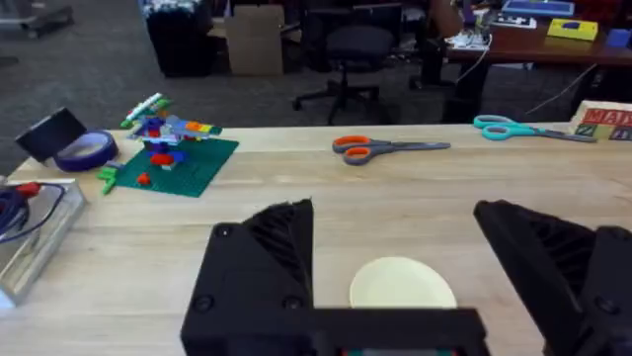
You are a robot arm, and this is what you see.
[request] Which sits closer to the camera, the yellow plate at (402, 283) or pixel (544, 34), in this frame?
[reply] yellow plate at (402, 283)
